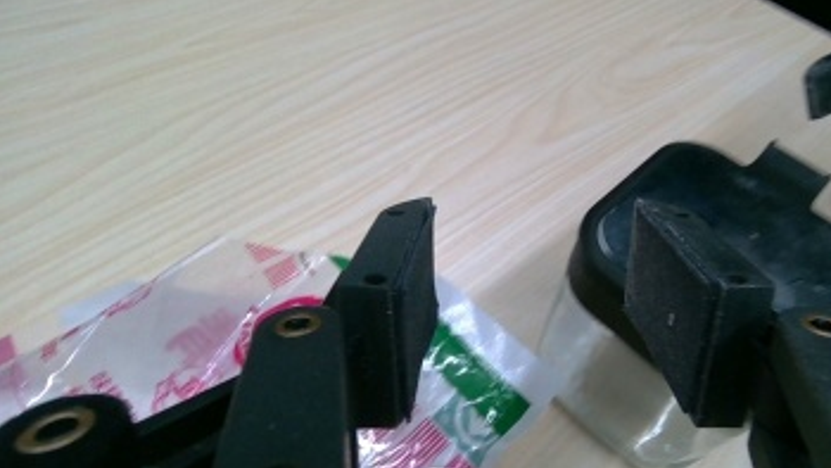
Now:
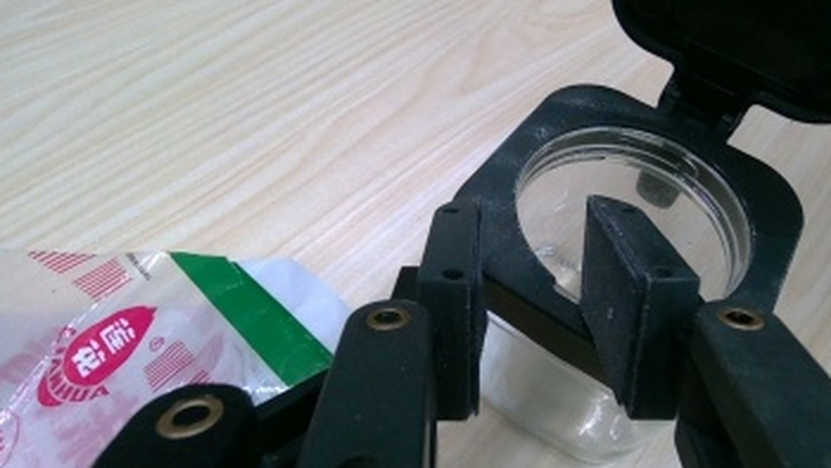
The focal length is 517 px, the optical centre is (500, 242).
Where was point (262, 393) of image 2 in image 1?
hidden
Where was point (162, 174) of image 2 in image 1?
[290, 188]
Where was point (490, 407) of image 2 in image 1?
[566, 413]
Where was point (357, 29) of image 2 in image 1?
[453, 77]
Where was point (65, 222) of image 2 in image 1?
[212, 221]
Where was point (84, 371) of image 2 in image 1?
hidden
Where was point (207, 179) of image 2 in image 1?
[328, 196]
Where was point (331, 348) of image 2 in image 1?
[471, 343]
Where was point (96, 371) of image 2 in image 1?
hidden
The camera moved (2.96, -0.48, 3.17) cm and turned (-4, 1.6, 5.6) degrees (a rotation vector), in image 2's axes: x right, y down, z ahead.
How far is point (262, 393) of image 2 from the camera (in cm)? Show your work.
Same point in image 1: hidden, so can't triangulate
Depth by eye: about 11.5 cm
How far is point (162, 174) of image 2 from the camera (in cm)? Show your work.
Same point in image 1: (290, 188)
Lens distortion: small
Without the rotation = (290, 188) rotated by (4, -1.6, -5.6) degrees = (265, 172)
Parallax in x = 265 - 162 = 103 px
Pixels from centre = 265 - 500 = -235 px
Depth = (focal length * move right - pixels from centre * move ahead) / parallax = (517 * 2.96 - (-235) * 3.17) / 103 = (1530.32 - (-744.95)) / 103 = 2275.27 / 103 = 22.1 cm
